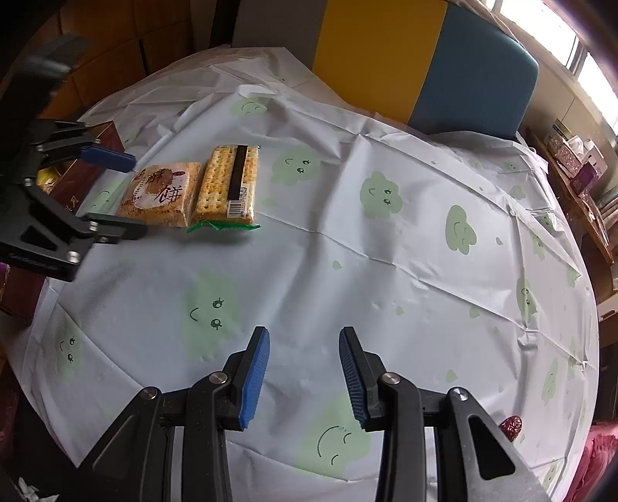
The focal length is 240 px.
<question>Between the surface at column 110, row 211 and the surface at column 174, row 349, which is at greater depth?</question>
<answer>Measured from the camera, the farther of the surface at column 110, row 211 and the surface at column 174, row 349 is the surface at column 110, row 211.</answer>
<question>Let me know the depth of the surface at column 175, row 376. Answer in centimeters.</question>
<answer>The surface at column 175, row 376 has a depth from the camera of 13.1cm.</answer>
<question>Can you tell if the surface at column 271, row 169 is more than 10cm away from the camera?</question>
<answer>Yep</answer>
<question>Please estimate how far the surface at column 271, row 169 lies from the surface at column 314, row 425. Answer in centimeters.</question>
<answer>Taking depth into account, the surface at column 271, row 169 and the surface at column 314, row 425 are 22.0cm apart.</answer>
<question>How much distance separates the camera from the surface at column 314, row 425? Answer in centimeters.</question>
<answer>The surface at column 314, row 425 sits 12.7cm from the camera.</answer>
<question>How much distance separates the camera from the surface at column 118, row 234? Answer in centimeters.</question>
<answer>The surface at column 118, row 234 appears at a camera distance of 12.1cm.</answer>
<question>From where this photo was taken, how far away is the surface at column 325, row 447? Answer in centimeters.</question>
<answer>The distance between the lens and the surface at column 325, row 447 is 12.0cm.</answer>
<question>Quick check: how far is the surface at column 110, row 211 from the surface at column 325, row 447? Answer in centimeters.</question>
<answer>The vector from the surface at column 110, row 211 to the surface at column 325, row 447 has a length of 27.4cm.</answer>
